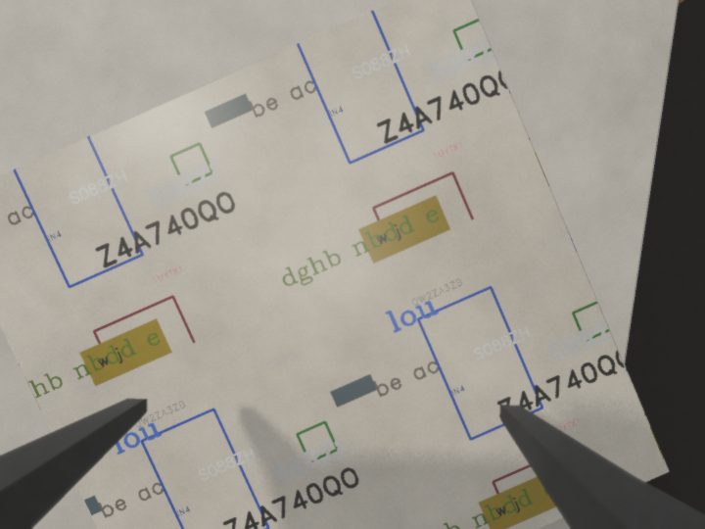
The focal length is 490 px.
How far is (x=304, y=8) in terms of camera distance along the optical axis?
0.249 m

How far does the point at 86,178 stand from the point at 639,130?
26.8 centimetres

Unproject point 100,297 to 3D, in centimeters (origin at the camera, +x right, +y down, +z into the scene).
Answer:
(-10.5, 1.4, 20.3)

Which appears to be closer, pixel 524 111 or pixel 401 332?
pixel 401 332

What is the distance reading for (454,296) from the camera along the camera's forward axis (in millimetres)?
205

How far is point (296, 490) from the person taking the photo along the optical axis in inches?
8.16

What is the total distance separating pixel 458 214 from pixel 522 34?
0.383 ft

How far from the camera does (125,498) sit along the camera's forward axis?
0.206 meters

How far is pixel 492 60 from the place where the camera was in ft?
0.659

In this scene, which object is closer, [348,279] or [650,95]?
[348,279]

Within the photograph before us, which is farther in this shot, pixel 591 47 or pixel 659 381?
pixel 659 381

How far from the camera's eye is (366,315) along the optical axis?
20.5 centimetres

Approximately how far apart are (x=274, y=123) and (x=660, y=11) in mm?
211

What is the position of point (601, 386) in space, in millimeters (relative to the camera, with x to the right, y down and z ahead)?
(106, 52, 207)

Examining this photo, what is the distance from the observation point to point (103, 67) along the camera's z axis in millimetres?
249

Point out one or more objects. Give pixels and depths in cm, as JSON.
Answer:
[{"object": "box", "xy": [317, 293], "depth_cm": 20.4}]

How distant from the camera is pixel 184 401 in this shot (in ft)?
0.673

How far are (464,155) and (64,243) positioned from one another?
17.1cm
